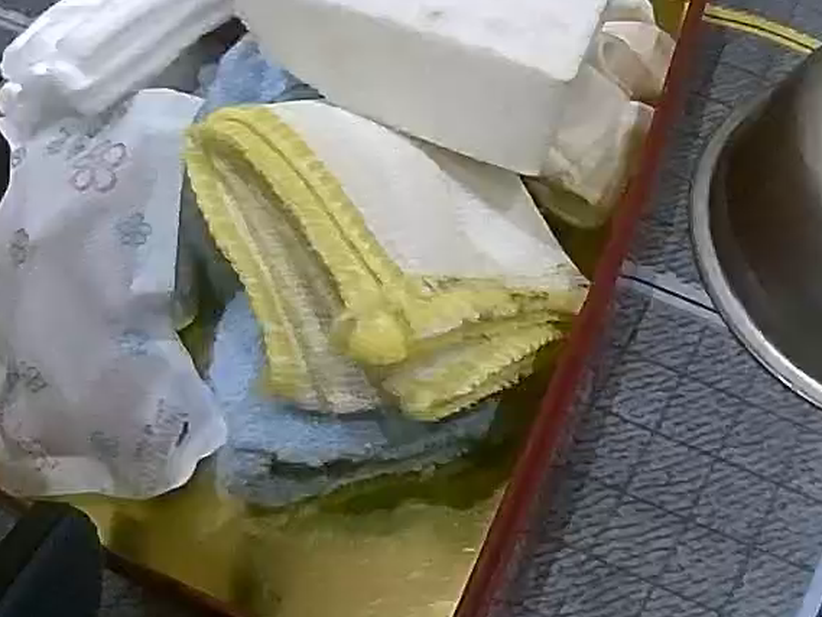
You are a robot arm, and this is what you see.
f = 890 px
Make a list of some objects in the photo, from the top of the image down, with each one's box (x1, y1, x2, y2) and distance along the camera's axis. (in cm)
- yellow and white cloth: [185, 101, 587, 420]; 15.1 cm
- blue towel: [208, 293, 496, 507]; 17.6 cm

